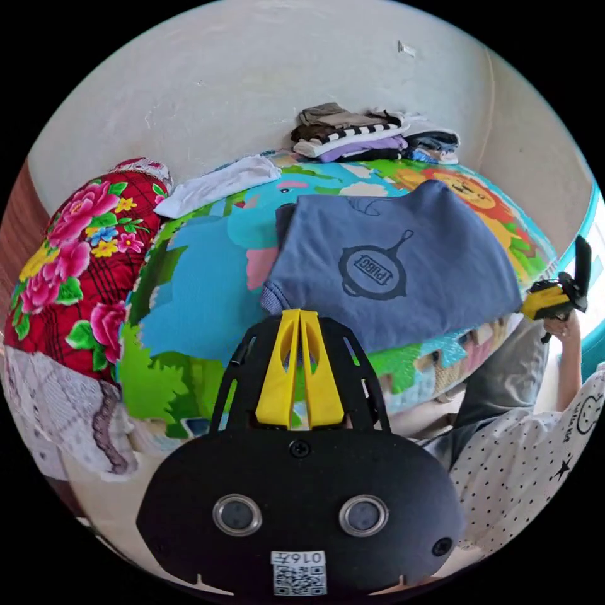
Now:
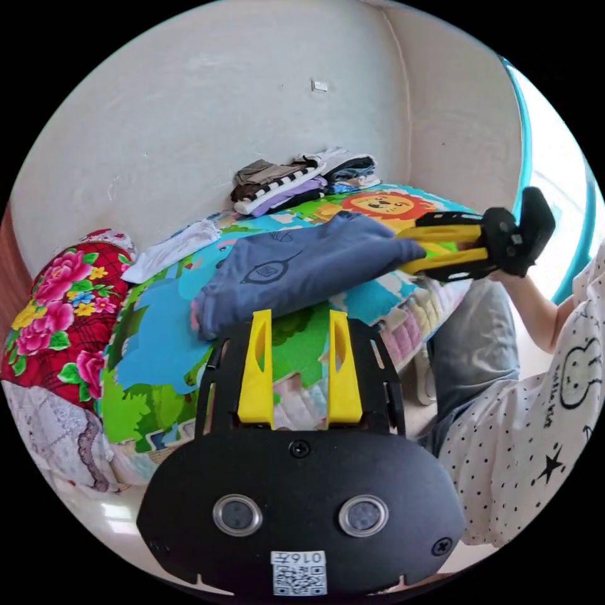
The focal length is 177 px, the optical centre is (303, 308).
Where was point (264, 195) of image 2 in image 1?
[337, 140]
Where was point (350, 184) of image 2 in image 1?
[430, 155]
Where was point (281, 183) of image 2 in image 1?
[358, 132]
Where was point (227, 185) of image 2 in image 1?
[288, 122]
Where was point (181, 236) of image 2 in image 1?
[230, 169]
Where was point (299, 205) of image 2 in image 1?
[374, 160]
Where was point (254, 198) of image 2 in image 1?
[326, 140]
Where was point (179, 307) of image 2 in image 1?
[229, 255]
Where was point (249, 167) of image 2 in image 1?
[318, 107]
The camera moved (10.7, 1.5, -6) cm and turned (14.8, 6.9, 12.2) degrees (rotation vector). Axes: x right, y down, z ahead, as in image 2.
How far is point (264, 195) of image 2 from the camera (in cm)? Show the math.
In image 1: (337, 140)
Lens distortion: too large to triangulate
Estimated depth ≈ 63.9 cm
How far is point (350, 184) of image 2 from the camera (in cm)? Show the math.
In image 1: (430, 155)
Lens distortion: too large to triangulate
Estimated depth ≈ 75.3 cm
